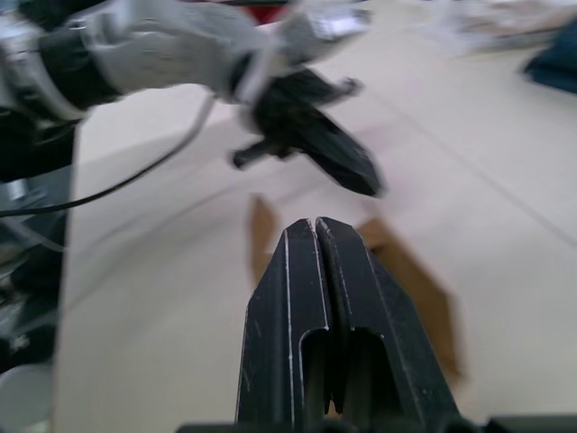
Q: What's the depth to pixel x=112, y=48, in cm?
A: 23.6cm from the camera.
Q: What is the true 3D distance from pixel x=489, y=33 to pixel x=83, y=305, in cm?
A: Straight line: 59.9cm.
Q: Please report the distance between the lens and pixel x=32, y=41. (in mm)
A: Roughly 240mm.
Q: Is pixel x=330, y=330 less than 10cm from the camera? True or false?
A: True
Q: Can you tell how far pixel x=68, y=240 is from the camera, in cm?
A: That's 32.7cm.
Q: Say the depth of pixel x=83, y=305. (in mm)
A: That's 276mm.
